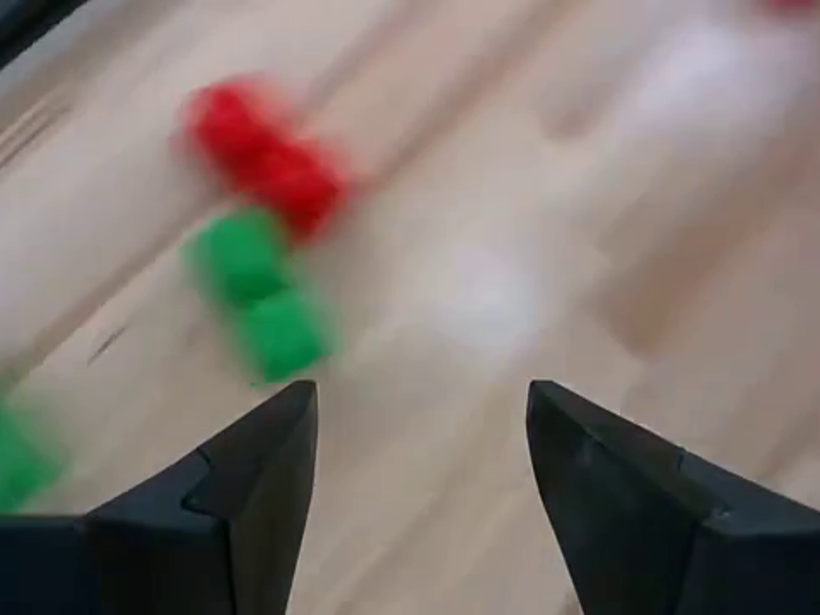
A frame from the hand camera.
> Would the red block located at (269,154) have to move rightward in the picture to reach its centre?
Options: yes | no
yes
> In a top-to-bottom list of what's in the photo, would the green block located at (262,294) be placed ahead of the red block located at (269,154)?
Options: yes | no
no
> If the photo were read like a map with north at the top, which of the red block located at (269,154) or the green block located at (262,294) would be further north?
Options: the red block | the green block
the red block
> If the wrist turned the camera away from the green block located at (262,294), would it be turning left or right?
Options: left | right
right
